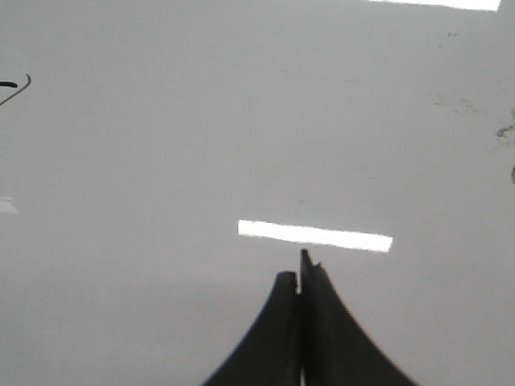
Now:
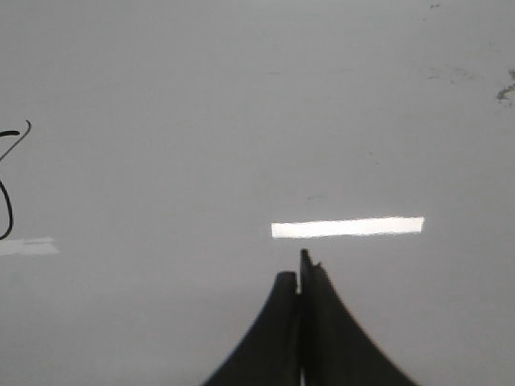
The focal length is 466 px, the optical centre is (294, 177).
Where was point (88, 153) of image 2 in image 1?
[84, 119]
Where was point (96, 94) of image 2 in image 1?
[101, 61]
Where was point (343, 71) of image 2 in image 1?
[353, 83]
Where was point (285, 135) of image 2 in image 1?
[285, 135]
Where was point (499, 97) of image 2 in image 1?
[498, 134]
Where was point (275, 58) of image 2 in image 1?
[288, 57]
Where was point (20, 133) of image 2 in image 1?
[18, 86]
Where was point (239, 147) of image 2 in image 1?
[238, 139]
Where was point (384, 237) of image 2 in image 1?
[366, 252]
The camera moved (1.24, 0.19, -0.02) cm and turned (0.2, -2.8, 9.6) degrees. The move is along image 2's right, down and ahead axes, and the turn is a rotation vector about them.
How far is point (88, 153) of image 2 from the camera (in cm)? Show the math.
In image 1: (84, 119)
Lens distortion: small
Without the rotation = (84, 119) rotated by (-0.2, 2.8, -9.6) degrees = (104, 155)
Disparity in x = 104 − 88 = 16 px
Pixels from centre = 104 − 294 = -190 px
Depth = (focal length × move right − pixels from centre × move ahead) ÷ disparity = (466 × 1.24 − (-190) × (-0.02)) ÷ 16 = (577.84 − 3.8) ÷ 16 = 574.04 ÷ 16 = 35.9 cm
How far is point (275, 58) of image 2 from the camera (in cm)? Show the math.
In image 1: (288, 57)
Lens distortion: small
Without the rotation = (288, 57) rotated by (-0.2, 2.8, -9.6) degrees = (291, 60)
Disparity in x = 291 − 275 = 16 px
Pixels from centre = 291 − 294 = -3 px
Depth = (focal length × move right − pixels from centre × move ahead) ÷ disparity = (466 × 1.24 − (-3) × (-0.02)) ÷ 16 = (577.84 − 0.06) ÷ 16 = 577.78 ÷ 16 = 36.1 cm
